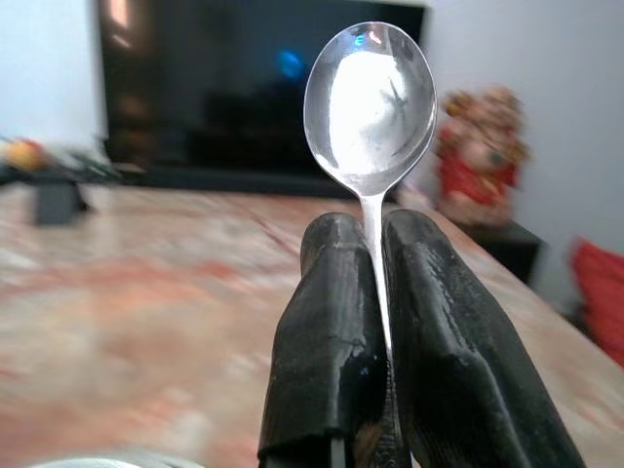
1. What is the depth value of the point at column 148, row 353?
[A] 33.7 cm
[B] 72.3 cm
[A]
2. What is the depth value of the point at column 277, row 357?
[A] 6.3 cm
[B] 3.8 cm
[A]
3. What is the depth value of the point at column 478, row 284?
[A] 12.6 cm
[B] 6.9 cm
[B]
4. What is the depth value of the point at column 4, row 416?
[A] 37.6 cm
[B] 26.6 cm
[B]
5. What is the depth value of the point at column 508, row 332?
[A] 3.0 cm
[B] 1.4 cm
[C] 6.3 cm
[C]
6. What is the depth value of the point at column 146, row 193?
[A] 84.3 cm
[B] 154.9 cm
[A]
